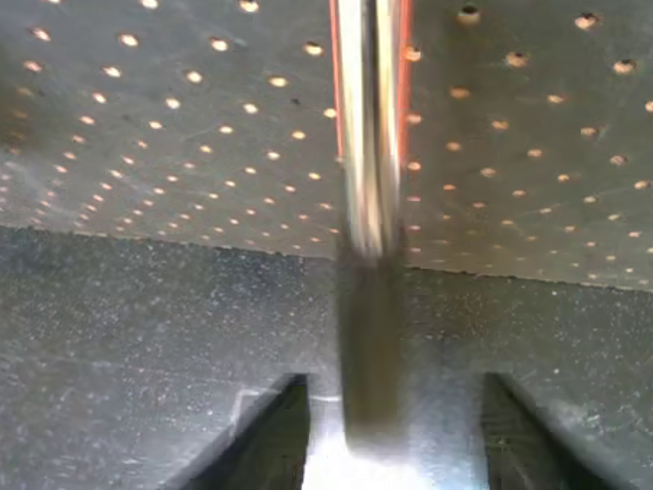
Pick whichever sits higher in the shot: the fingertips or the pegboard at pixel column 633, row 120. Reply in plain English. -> The pegboard at pixel column 633, row 120 is higher in the shot.
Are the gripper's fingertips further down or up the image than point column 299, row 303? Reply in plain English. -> In the image, the gripper's fingertips appear further down.
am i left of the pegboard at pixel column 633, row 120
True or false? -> true
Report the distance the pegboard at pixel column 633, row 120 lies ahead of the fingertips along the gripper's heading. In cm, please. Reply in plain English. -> The approach depth from the fingertips to the pegboard at pixel column 633, row 120 is about 5.8cm.
